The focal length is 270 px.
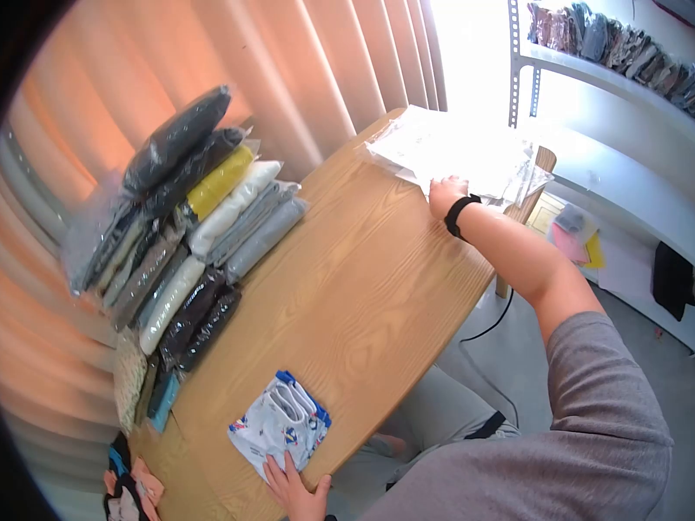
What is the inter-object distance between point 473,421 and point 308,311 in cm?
42.4

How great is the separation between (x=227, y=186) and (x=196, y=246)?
0.452 feet

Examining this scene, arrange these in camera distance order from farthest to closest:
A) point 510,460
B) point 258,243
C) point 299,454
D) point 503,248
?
point 258,243
point 299,454
point 503,248
point 510,460

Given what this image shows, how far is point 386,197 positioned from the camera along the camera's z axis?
60.9 cm

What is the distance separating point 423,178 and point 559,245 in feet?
2.901

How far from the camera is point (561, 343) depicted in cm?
17.9

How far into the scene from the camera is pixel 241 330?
55.4 cm

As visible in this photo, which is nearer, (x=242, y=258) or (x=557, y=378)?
(x=557, y=378)

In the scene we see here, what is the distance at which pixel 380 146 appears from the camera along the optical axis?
68.1 centimetres

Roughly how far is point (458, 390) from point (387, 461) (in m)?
0.294

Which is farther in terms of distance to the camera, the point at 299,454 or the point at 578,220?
the point at 578,220

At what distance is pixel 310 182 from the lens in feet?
2.455

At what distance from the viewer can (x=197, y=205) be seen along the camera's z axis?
1.561 feet

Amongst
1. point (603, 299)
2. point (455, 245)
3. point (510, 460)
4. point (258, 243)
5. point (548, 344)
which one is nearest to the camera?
point (510, 460)

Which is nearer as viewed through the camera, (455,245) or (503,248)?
(503,248)

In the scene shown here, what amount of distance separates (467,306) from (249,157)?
518 millimetres

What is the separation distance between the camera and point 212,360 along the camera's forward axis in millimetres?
530

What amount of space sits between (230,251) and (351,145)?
1.584 feet

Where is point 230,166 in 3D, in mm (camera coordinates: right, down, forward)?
(-246, -192, 491)

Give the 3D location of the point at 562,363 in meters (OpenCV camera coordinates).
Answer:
(0.192, 0.094, 0.170)

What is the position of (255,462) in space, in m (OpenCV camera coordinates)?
(-0.186, 0.364, 0.367)

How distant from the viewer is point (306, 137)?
28.46 inches

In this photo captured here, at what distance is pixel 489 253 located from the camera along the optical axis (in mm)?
328
